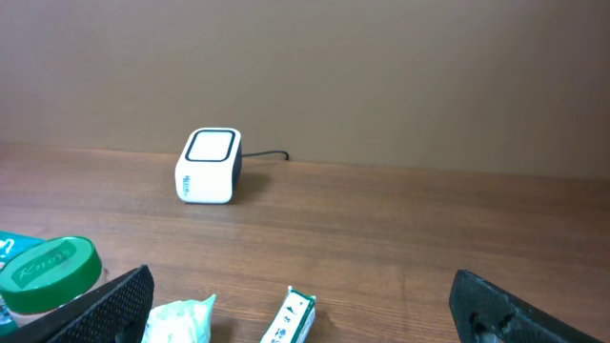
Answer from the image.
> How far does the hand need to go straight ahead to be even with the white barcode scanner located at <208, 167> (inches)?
about 14.3 inches
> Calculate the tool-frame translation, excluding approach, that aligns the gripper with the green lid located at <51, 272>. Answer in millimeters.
left 197 millimeters, down 102 millimeters
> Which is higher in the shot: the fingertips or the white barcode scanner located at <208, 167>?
the white barcode scanner located at <208, 167>
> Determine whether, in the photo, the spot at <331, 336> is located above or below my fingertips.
below
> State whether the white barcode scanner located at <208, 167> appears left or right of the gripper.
left
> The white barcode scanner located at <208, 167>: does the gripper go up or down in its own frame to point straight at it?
down
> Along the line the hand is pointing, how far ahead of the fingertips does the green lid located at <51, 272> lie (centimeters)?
about 11.2 centimeters
